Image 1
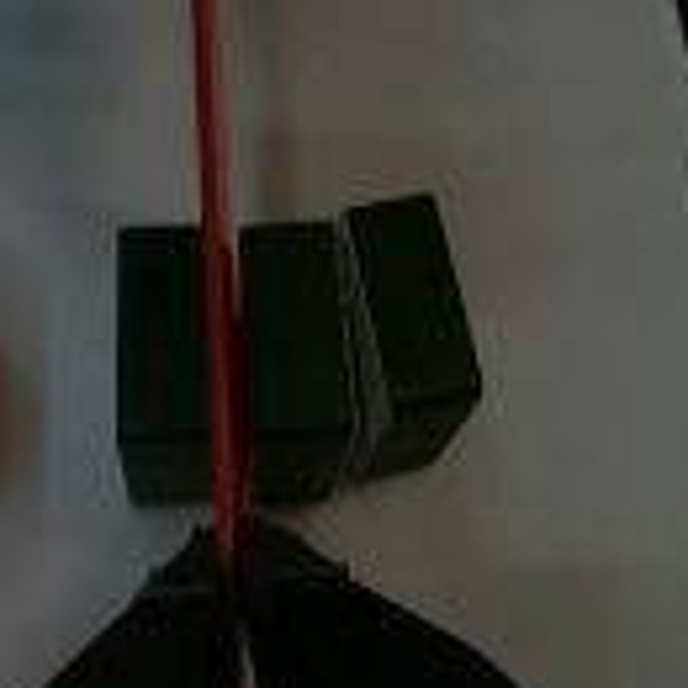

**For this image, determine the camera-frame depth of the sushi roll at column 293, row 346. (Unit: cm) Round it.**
16

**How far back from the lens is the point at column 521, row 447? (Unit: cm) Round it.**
20

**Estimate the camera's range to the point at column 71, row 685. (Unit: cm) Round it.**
9

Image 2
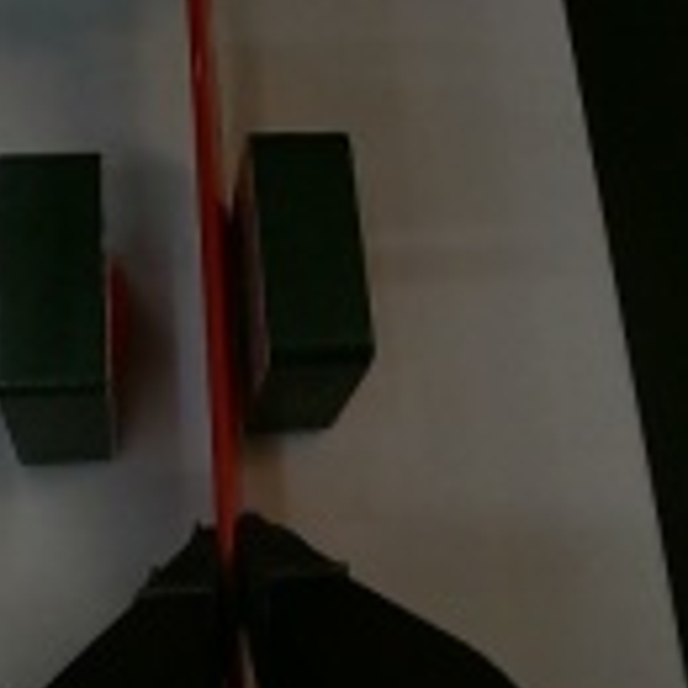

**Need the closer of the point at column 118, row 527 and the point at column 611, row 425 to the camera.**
point at column 118, row 527

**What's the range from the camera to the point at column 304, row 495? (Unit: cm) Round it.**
17

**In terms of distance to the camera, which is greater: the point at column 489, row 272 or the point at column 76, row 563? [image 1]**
point at column 489, row 272

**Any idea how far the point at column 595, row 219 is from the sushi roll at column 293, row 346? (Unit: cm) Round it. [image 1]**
10

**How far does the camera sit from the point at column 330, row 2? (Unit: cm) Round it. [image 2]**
22

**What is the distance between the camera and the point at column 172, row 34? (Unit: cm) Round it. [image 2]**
20

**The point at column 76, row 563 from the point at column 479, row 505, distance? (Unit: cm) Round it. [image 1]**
9

